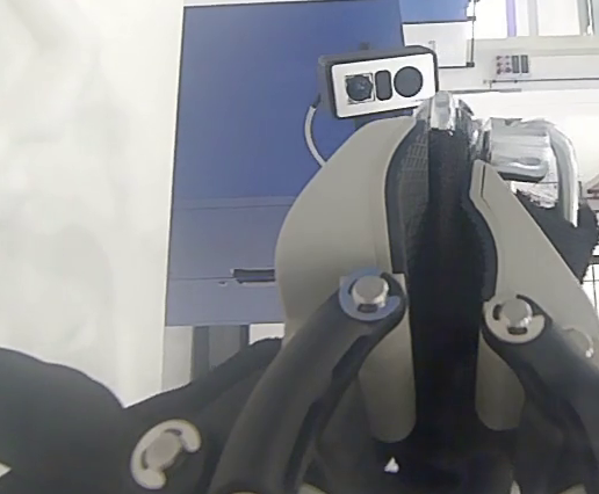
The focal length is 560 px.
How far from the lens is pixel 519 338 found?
0.278ft

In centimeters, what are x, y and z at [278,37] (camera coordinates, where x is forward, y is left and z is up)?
(94.4, 4.1, 35.3)

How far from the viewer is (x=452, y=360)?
0.12m

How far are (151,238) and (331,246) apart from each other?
500 mm

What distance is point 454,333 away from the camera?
0.12 m

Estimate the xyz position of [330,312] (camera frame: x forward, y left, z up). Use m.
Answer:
(0.093, -0.005, -0.010)

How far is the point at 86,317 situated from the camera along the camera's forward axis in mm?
498

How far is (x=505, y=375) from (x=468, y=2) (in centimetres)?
543.4

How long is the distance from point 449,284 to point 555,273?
2.6 centimetres

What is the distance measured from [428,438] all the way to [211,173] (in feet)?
2.63

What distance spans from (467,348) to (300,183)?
73.6cm

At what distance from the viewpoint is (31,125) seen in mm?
386

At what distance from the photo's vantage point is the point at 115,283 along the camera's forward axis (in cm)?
53.4

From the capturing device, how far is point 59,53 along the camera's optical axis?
16.14 inches

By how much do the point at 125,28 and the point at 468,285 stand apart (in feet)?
1.67

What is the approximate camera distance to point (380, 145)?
0.12m

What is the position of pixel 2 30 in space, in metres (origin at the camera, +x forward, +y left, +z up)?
(0.385, 0.185, 0.137)

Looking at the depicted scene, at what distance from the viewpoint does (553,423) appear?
0.08m
